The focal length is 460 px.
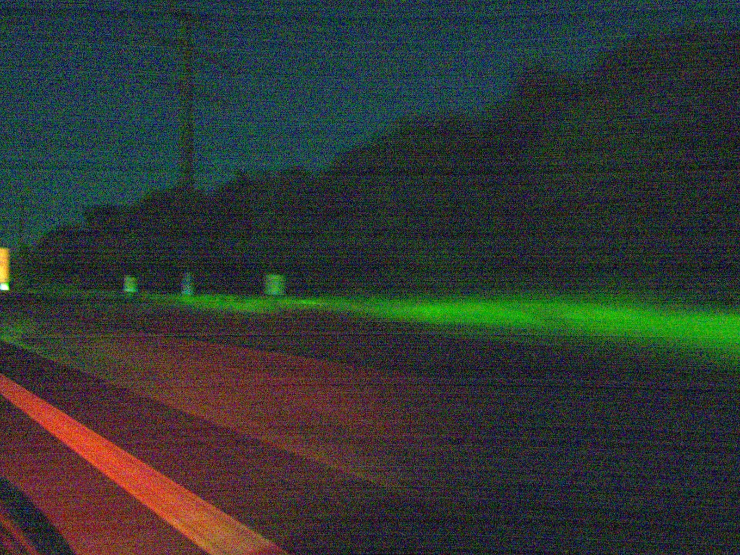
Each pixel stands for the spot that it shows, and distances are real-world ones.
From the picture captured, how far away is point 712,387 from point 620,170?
74.6 ft

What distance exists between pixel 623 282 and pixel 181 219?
46.5 m

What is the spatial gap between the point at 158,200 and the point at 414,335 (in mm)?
75726

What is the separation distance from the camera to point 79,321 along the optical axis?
353 inches

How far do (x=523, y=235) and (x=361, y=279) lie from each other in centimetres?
1520

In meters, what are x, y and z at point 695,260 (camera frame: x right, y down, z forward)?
(16.11, -0.83, 22.17)

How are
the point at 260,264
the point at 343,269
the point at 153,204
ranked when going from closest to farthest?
the point at 343,269 → the point at 260,264 → the point at 153,204

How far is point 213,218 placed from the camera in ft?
167

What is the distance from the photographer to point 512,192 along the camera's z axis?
32821 millimetres

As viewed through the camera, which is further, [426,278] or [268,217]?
[268,217]

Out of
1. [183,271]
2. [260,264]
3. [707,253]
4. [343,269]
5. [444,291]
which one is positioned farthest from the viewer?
[183,271]

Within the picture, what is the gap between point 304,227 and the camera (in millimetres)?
37948

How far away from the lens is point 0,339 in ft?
41.2

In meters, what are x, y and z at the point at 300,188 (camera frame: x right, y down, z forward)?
(-5.55, -6.95, 37.26)

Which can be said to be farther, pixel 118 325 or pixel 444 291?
pixel 444 291

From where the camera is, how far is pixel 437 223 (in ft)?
103

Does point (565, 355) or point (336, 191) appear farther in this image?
point (336, 191)

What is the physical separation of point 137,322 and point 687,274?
24717mm

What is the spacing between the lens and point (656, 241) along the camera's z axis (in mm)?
23539

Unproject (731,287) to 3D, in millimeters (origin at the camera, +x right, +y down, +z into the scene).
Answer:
(15054, 413, 18630)

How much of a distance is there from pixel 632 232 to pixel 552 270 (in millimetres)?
4504

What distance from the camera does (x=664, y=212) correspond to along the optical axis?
2346 cm

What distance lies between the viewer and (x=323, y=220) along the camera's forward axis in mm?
38100
